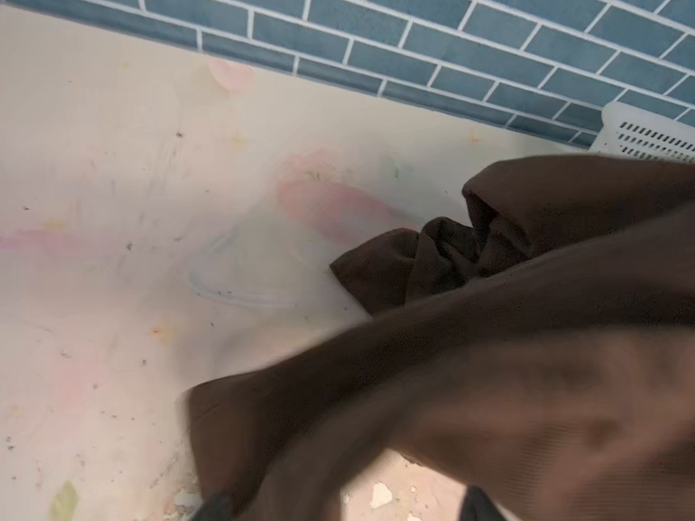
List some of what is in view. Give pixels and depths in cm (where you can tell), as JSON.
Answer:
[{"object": "basket", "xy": [673, 140], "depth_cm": 56.3}, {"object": "trousers", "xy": [584, 382]}]

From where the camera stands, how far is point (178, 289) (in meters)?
0.353

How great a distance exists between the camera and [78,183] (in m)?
0.367

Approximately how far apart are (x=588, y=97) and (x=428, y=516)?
0.603 m

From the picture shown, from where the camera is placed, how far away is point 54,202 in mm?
353

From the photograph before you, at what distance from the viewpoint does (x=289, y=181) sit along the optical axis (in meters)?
0.440

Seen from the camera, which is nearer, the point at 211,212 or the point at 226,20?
the point at 211,212

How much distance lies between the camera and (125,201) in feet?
1.223

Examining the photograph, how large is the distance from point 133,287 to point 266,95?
26.9 cm

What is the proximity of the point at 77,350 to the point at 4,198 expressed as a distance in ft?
0.487

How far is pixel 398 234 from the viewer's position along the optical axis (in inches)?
16.12

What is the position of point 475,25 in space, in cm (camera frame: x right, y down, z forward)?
(16.1, -27.4, 50.2)

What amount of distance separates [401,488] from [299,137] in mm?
369

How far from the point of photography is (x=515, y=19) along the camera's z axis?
498 mm

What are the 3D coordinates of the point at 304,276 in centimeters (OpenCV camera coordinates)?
(-4.4, 1.7, 39.7)

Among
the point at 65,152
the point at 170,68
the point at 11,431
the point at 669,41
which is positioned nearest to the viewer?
the point at 11,431

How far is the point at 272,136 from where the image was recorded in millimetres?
460

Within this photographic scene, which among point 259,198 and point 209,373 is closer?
point 209,373
